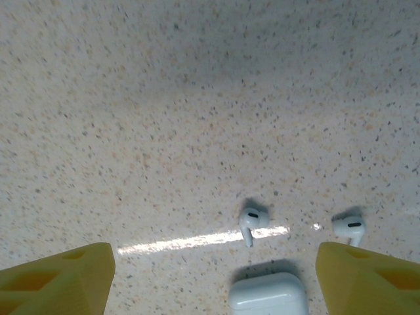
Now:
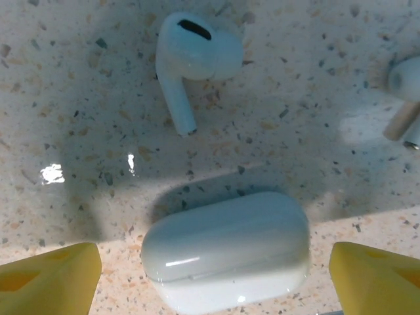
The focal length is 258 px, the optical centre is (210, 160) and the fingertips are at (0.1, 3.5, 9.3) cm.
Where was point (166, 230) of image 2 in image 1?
[237, 288]
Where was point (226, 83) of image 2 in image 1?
[264, 226]
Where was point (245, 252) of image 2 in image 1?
[273, 299]
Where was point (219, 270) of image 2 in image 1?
[262, 307]
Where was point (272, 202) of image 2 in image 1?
[285, 277]
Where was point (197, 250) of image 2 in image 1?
[251, 297]
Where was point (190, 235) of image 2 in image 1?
[249, 289]
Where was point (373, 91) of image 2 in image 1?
[327, 230]
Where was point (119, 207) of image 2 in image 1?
[218, 275]
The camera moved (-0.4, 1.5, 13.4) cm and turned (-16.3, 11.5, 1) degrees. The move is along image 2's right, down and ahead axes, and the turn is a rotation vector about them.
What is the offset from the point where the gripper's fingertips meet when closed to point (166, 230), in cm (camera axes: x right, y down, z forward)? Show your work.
Match in image 1: (237, 288)
Lens distortion: small
Without the rotation = (237, 288) rotated by (16.3, -11.5, -1) degrees = (186, 206)
Shift in y = 206 - 230 = -24 px
Pixels from centre = 206 - 160 = 46 px
Depth = (focal length * move down - pixels from centre * move ahead) / shift = (258 * 1.5 - 46 * 13.4) / (-24) = (387 - 616.4) / (-24) = -229.4 / (-24) = 9.6 cm
Right of the camera = (x - centre x) * depth / focal length = (166 - 210) * 9.6 / 258 = -1.6 cm
Down from the camera = (y - centre y) * depth / focal length = (230 - 160) * 9.6 / 258 = 2.6 cm
From the fingertips = (right, down, depth) - fingertips = (-1.6, 2.6, 9.6) - (0.1, 3.5, 9.3) = (-1.7, -0.9, 0.3) cm
Between the fingers? maybe
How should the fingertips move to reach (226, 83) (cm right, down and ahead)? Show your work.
Match in image 1: (264, 226)
Lens distortion: small
Without the rotation = (264, 226) rotated by (16.3, -11.5, -1) degrees = (211, 150)
Shift in y = 150 - 83 = 67 px
Pixels from centre = 150 - 160 = -10 px
Depth = (focal length * move down - pixels from centre * move ahead) / shift = (258 * 1.5 - (-10) * 13.4) / 67 = (387 - (-134)) / 67 = 521 / 67 = 7.8 cm
Right of the camera = (x - centre x) * depth / focal length = (226 - 210) * 7.8 / 258 = 0.5 cm
Down from the camera = (y - centre y) * depth / focal length = (83 - 160) * 7.8 / 258 = -2.3 cm
From the fingertips = (right, down, depth) - fingertips = (0.5, -2.3, 7.8) - (0.1, 3.5, 9.3) = (0.4, -5.8, -1.5) cm
Between the fingers? no
